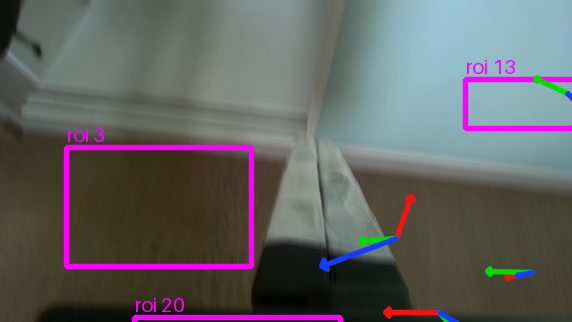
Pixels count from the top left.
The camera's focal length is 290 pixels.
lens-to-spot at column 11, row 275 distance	24.3 inches
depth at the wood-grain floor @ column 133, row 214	27.1 inches
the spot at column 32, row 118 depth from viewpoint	28.8 inches
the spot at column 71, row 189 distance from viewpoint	27.8 inches
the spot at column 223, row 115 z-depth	29.2 inches
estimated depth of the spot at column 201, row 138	29.0 inches
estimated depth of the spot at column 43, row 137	30.0 inches
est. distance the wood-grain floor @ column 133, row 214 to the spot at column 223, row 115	12.9 inches
